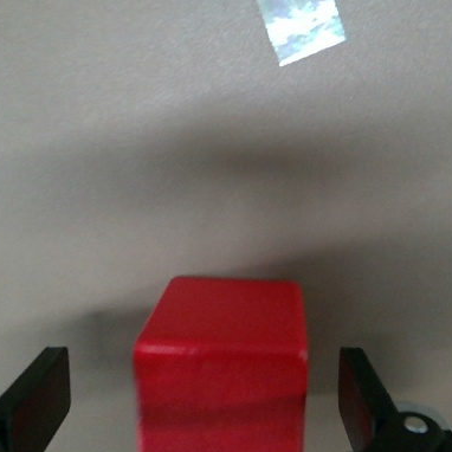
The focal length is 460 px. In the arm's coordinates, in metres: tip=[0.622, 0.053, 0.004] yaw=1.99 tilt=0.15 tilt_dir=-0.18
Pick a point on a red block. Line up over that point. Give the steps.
Red block: pixel (221, 344)
Where the gripper would land: (205, 358)
Gap right in the picture ~ 0.010 m
Gap up in the picture ~ 0.024 m
Picture right, in the arm's axes = (cos(yaw), sin(yaw)) = (cos(1.99), sin(1.99)) = (-0.407, 0.913)
Picture up, in the arm's axes = (-sin(yaw), cos(yaw)) = (-0.913, -0.407)
Move = gap right * picture right + gap up * picture up = 0.010 * (-0.407, 0.913) + 0.024 * (-0.913, -0.407) = (-0.026, -0.001) m
Goal = tip + move = (0.622, 0.053) + (-0.026, -0.001) = (0.596, 0.052) m
Length of the move = sqrt((-0.026)**2 + (-0.001)**2) = 0.026 m
Lined up already (within 0.02 m)? 0.026 >= 0.02, so no
